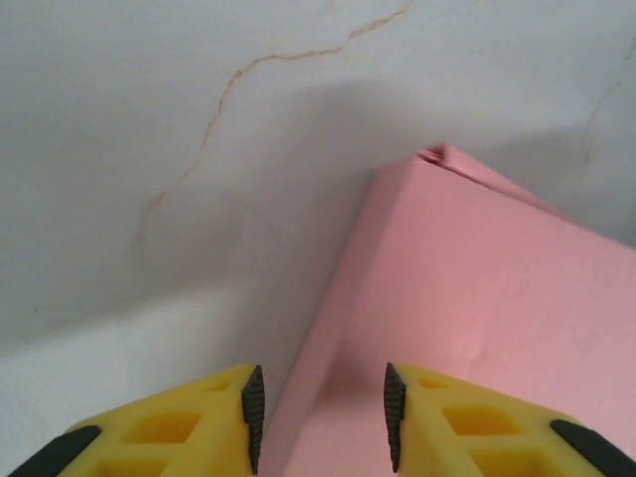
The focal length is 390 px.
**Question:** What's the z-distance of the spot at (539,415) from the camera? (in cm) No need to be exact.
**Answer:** The depth is 6 cm.

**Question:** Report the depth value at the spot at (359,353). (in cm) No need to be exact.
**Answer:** Roughly 11 cm.

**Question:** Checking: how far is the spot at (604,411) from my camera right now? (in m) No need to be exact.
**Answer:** 0.13 m from the camera.

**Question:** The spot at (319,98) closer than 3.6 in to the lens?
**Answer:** no

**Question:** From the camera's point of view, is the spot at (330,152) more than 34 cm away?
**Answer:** no

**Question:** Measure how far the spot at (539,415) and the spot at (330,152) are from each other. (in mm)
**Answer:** I'd say 102 mm.

